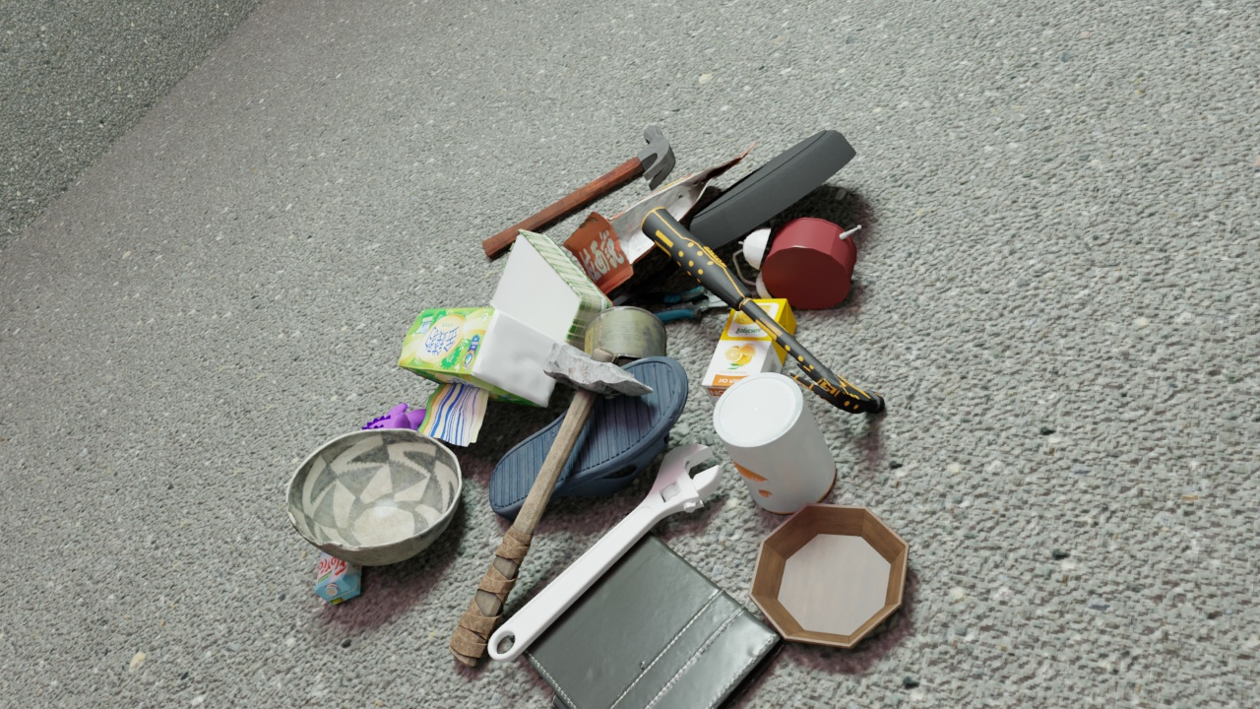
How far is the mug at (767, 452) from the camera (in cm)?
79.7
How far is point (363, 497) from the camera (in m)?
0.923
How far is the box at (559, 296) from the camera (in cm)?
107.9
